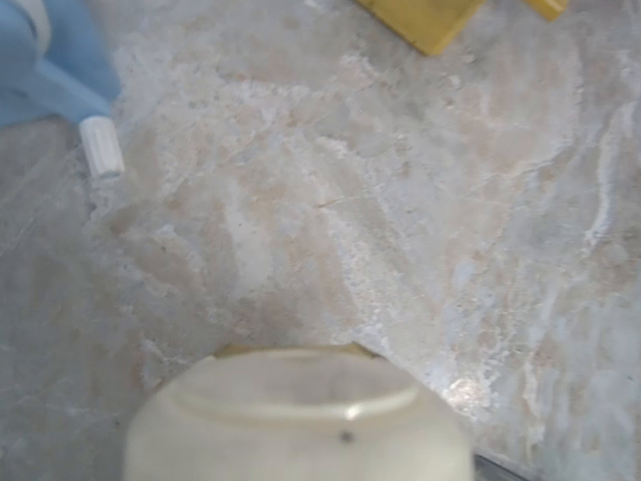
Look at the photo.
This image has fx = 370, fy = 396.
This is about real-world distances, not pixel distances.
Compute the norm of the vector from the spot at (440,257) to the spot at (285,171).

about 8.0 centimeters

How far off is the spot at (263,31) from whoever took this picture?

about 16.9 centimeters

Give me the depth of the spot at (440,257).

about 17.4 centimeters

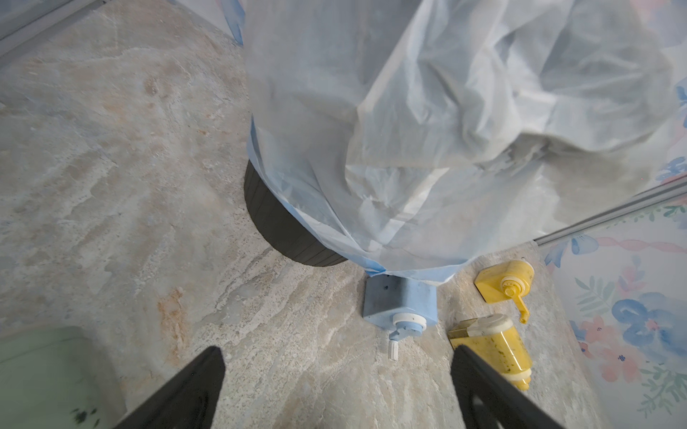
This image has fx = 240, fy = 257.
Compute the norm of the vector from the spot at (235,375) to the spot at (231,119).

about 28.5 centimeters

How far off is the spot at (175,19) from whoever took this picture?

about 35.0 centimeters

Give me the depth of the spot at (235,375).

about 21.0 centimeters

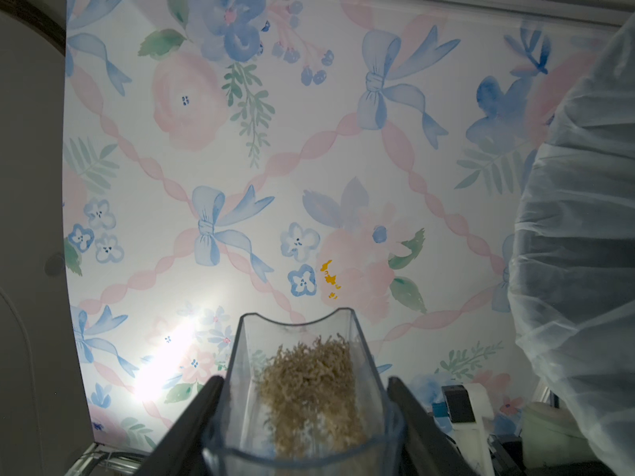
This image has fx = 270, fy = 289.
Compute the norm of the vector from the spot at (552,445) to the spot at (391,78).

about 49.2 centimeters

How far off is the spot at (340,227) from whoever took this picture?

about 49.8 centimeters

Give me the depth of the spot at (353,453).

about 6.5 centimeters

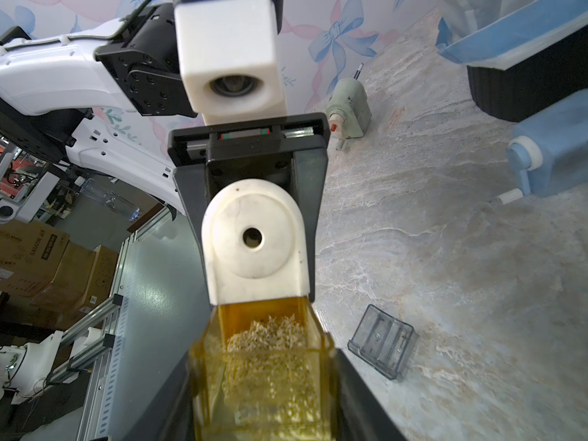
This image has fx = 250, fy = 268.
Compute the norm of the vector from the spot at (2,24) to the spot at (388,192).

about 76.3 centimeters

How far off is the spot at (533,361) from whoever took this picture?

about 25.3 centimeters

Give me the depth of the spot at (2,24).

about 41.3 centimeters

